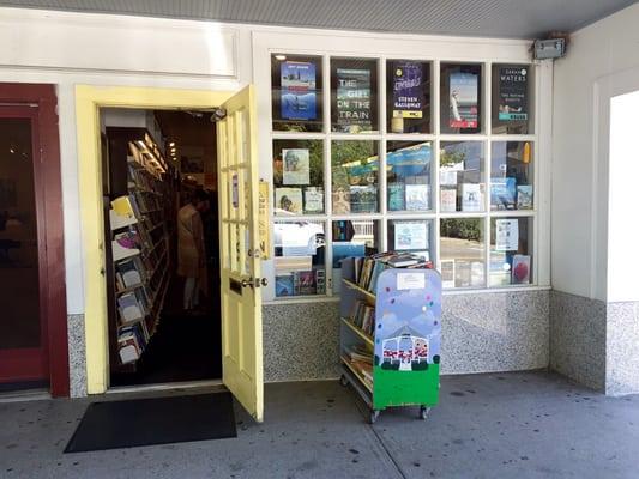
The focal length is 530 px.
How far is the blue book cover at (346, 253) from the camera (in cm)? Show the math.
Endpoints: (332, 254), (365, 254)
Physical span ≈ 27.8 cm
Span in pixels = 365 − 332 = 33 px
Distance = focal length × physical span ÷ span in pixels = 530 × 27.8 ÷ 33 = 446.5 cm
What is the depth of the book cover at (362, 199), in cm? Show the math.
Endpoints: (349, 199), (378, 199)
Physical span ≈ 24.7 cm
Span in pixels = 378 − 349 = 29 px
Distance = focal length × physical span ÷ span in pixels = 530 × 24.7 ÷ 29 = 451.4 cm
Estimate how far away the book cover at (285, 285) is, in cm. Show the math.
Endpoints: (284, 274), (284, 296)
Physical span ≈ 18.4 cm
Span in pixels = 296 − 274 = 22 px
Distance = focal length × physical span ÷ span in pixels = 530 × 18.4 ÷ 22 = 443.3 cm
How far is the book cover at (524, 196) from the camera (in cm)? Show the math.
Endpoints: (524, 184), (524, 209)
Physical span ≈ 21.9 cm
Span in pixels = 209 − 184 = 25 px
Distance = focal length × physical span ÷ span in pixels = 530 × 21.9 ÷ 25 = 464.3 cm
